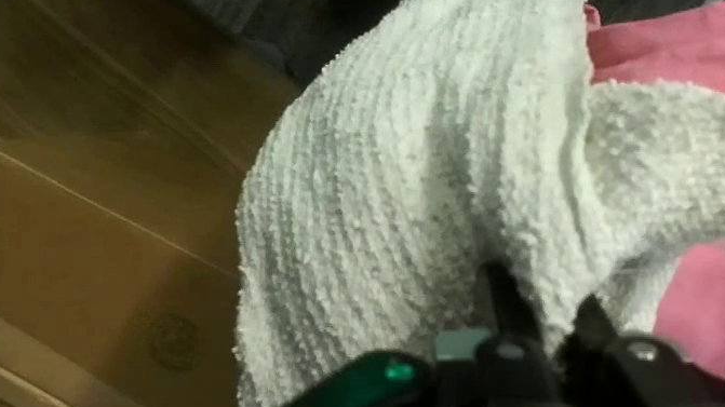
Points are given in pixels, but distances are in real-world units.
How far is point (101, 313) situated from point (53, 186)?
0.375ft

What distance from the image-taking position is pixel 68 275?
0.680 m

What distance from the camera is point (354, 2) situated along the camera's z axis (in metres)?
1.536

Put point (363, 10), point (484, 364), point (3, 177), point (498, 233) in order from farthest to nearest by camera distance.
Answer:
point (363, 10) > point (3, 177) > point (498, 233) > point (484, 364)

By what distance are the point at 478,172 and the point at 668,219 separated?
3.7 centimetres

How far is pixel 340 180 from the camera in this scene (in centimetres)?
17.1

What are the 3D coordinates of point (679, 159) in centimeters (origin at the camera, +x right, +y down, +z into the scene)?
(6.0, -0.8, 14.8)

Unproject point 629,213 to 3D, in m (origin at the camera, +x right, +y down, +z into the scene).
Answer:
(0.050, 0.002, 0.148)

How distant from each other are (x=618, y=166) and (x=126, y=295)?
1.894 ft

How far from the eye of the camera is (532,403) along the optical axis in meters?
0.106

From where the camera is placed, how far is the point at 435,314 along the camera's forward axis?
162 millimetres

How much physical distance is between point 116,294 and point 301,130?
0.530 m

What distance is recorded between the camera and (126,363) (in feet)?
2.222

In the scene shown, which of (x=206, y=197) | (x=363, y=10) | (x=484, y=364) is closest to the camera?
(x=484, y=364)

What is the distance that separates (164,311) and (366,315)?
20.74 inches

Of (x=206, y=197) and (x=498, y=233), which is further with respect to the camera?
(x=206, y=197)

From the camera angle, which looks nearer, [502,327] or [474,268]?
[502,327]

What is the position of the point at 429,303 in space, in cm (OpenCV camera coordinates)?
(1.4, 2.1, 16.2)

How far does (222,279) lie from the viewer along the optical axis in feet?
2.105

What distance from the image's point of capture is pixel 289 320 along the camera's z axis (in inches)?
6.80

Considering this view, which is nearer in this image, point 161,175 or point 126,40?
point 161,175

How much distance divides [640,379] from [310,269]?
75 mm

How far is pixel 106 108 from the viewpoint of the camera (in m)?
0.949
